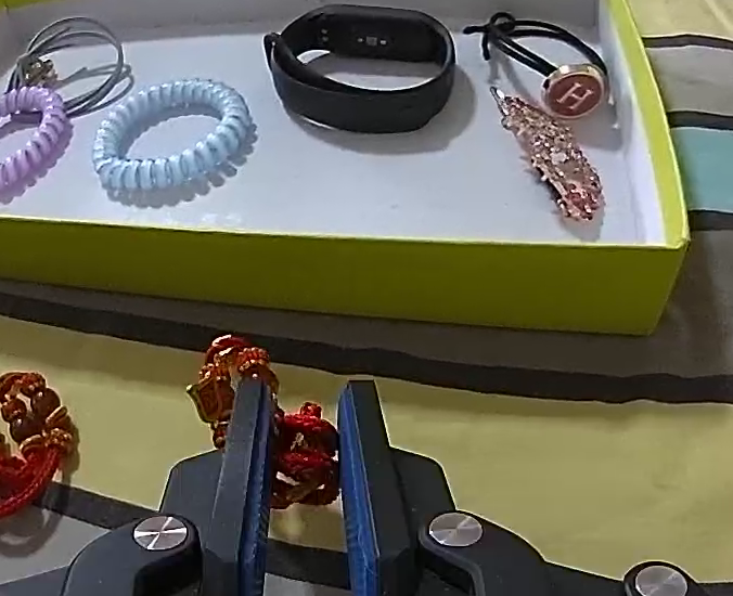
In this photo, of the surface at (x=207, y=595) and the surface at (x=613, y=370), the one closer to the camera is the surface at (x=207, y=595).
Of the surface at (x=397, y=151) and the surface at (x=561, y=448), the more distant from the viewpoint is the surface at (x=397, y=151).
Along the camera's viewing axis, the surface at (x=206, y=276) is 16 centimeters out.
